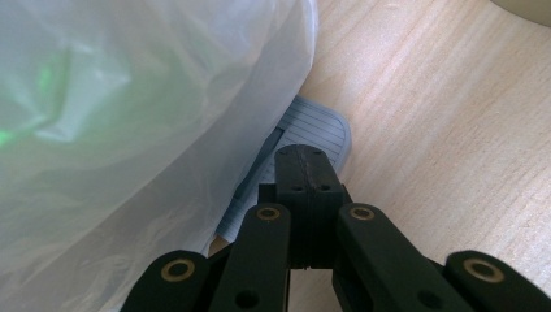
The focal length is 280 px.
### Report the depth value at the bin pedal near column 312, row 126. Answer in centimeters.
12.8 cm

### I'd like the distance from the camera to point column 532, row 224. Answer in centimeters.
9.1 cm

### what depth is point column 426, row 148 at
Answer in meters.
0.110 m

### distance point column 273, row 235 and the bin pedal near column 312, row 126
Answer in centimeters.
7.6 cm

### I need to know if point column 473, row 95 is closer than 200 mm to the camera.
yes

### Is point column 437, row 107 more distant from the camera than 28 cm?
no

